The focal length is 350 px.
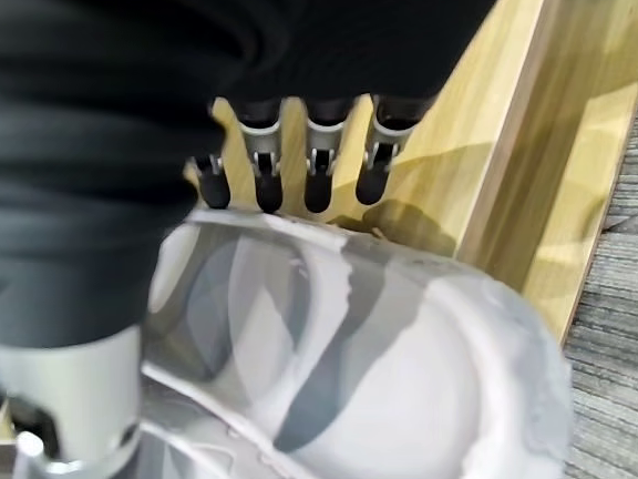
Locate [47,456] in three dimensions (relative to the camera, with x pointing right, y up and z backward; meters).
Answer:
(-0.051, -0.041, -0.061)

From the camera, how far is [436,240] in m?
0.140

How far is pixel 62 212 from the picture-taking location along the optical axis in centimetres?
4.6

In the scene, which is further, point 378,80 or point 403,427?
point 403,427

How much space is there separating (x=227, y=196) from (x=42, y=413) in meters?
0.103

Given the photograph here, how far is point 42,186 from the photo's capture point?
45mm

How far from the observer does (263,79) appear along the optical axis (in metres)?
0.070

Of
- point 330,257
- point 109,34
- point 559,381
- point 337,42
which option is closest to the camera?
point 109,34

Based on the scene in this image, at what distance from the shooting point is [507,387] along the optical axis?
0.310 feet

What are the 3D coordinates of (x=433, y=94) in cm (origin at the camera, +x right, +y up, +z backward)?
(2.7, 3.4, -8.6)

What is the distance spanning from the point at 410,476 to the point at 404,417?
0.016m

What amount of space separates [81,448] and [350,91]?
0.091 m

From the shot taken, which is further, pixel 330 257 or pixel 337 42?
pixel 330 257

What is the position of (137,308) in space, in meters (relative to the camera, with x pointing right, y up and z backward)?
(-0.033, -0.013, -0.061)

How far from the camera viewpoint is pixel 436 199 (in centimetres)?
14.6

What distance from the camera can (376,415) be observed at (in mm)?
116

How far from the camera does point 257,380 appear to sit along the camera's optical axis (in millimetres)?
136

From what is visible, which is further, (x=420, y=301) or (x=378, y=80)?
(x=420, y=301)

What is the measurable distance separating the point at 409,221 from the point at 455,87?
61mm

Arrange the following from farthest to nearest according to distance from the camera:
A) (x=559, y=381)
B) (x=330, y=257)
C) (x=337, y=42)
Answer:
(x=330, y=257) > (x=559, y=381) > (x=337, y=42)

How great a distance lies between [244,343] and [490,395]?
9.3 centimetres

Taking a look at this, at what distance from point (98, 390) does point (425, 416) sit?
9.2 centimetres

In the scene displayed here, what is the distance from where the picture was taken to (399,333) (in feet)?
0.393
